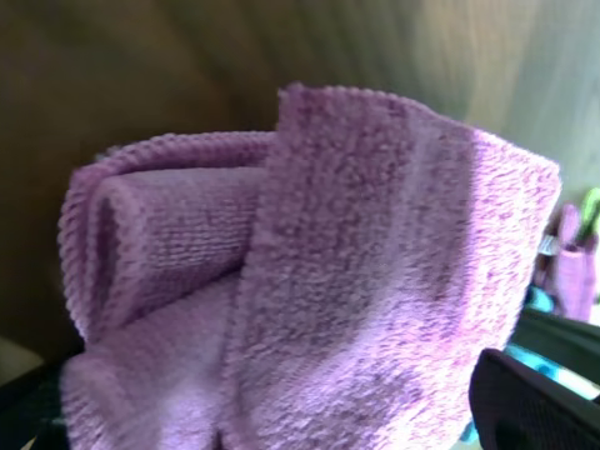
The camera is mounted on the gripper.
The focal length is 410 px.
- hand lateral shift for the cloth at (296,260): 0.4 cm right
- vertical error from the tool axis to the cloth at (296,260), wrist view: 3.0 cm up
